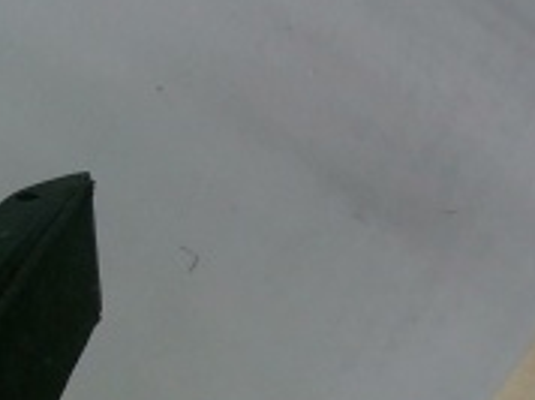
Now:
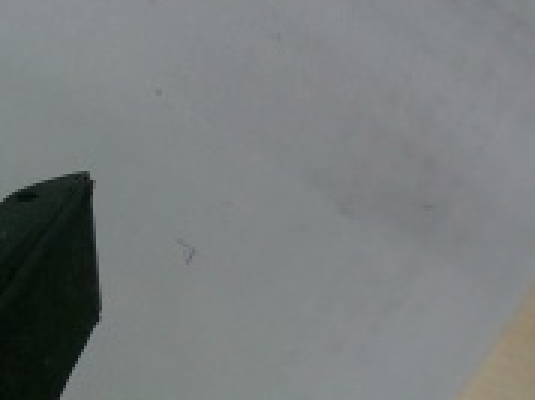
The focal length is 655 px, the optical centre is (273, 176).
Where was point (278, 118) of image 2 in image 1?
[288, 117]
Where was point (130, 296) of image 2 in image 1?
[129, 306]
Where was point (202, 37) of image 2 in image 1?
[207, 29]
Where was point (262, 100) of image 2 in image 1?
[271, 97]
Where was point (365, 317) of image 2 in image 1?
[381, 330]
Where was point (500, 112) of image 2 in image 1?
[529, 111]
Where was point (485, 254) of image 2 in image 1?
[511, 264]
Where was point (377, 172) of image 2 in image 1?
[395, 175]
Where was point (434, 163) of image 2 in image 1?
[457, 166]
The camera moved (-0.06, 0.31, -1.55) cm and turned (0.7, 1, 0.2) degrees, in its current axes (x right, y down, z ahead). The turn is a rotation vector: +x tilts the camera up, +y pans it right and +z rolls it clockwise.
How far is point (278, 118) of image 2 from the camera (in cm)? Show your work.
Match in image 1: (288, 117)
Lens distortion: small
Corrected for the turn = (288, 117) rotated by (-0.7, -1, -0.2) degrees = (276, 125)
Shift in y = 125 - 118 = 7 px, too small to triangulate
Depth by eye ≈ 21.2 cm
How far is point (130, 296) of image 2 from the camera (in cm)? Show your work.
Match in image 1: (129, 306)
Lens distortion: small
Corrected for the turn = (129, 306) rotated by (-0.7, -1, -0.2) degrees = (117, 315)
Shift in y = 315 - 296 = 19 px
Pixels from centre = 315 - 176 = 139 px
Depth = (focal length · move down - pixels from centre · move ahead) / shift = (655 · 0.31 - 139 · (-1.55)) / 19 = (203.05 - (-215.45)) / 19 = 418.5 / 19 = 22.0 cm
